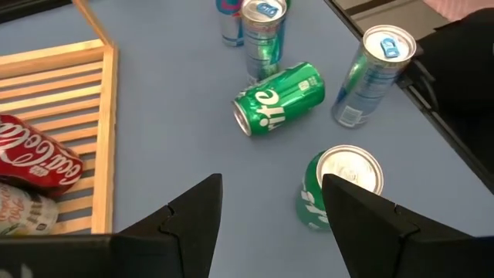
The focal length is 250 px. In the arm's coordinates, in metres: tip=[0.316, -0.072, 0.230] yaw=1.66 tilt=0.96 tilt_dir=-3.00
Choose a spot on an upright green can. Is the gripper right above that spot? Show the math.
Upright green can: pixel (354, 167)
Where the gripper would land: (272, 265)
Gap right in the picture ≈ 0.072 m
Gap up in the picture ≈ 0.055 m
Picture right, in the arm's axes = (cos(yaw), sin(yaw)) = (cos(1.66), sin(1.66)) = (-0.089, 0.996)
Picture up, in the arm's axes = (-sin(yaw), cos(yaw)) = (-0.996, -0.089)
Move = gap right × picture right + gap up × picture up = 0.072 × (-0.089, 0.996) + 0.055 × (-0.996, -0.089) = (-0.061, 0.067) m
Target = tip + move = (0.316, -0.072) + (-0.061, 0.067) = (0.255, -0.005) m
Distance to move = √((-0.061)² + 0.067²) = 0.091 m
Lined up (within 0.02 m)? 0.091 ≥ 0.02, so no
